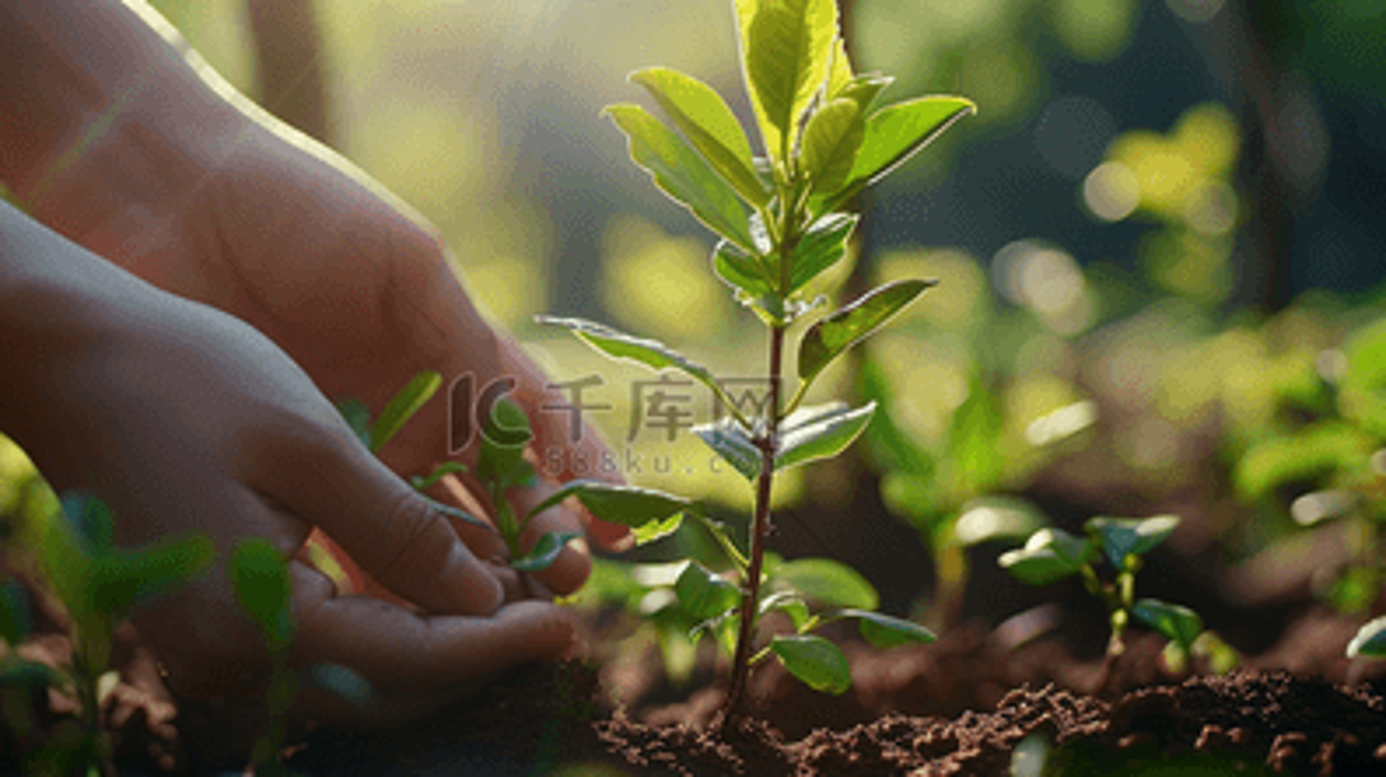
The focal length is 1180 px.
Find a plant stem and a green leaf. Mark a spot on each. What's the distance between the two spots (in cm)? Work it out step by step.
Plant stem: at (757, 530), depth ≈ 34.1 cm
Green leaf: at (789, 54), depth ≈ 31.0 cm
Offset in the image plane ≈ 12.8 cm
Depth offset = 34.1 - 31.0 = 3.1 cm
Distance = √(offset in the image plane² + depth offset²) = √(12.8² + 3.1²) = 13.2 cm
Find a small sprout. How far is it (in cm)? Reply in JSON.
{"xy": [768, 281], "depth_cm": 32.7}
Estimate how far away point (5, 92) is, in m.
0.481
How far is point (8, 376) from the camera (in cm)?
33.7
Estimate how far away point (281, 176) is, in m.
0.472
